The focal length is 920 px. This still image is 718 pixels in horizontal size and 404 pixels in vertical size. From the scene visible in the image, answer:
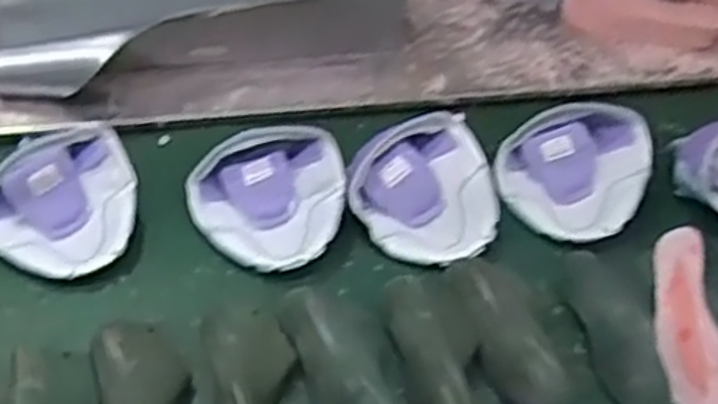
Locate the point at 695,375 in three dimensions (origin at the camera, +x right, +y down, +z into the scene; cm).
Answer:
(33.5, 17.6, 95.5)

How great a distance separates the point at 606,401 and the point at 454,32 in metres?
0.612

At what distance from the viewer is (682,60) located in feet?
4.421

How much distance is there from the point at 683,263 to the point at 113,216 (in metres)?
0.614

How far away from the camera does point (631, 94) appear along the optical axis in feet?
4.261

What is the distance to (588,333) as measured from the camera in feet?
3.229

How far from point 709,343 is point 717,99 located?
51.6cm

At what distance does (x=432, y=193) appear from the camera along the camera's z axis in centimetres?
109.0

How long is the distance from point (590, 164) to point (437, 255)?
233 millimetres

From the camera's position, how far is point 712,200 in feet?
3.727

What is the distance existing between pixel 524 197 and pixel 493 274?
0.185 meters

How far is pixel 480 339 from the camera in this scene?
0.943m

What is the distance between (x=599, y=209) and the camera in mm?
1111

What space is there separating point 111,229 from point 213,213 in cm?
11.7

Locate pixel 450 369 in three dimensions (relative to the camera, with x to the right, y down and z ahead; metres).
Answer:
(0.085, 0.158, 0.871)

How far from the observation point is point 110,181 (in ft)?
3.343

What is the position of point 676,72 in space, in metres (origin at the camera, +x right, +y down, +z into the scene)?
(0.431, -0.175, 1.330)

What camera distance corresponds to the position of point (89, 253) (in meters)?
0.978
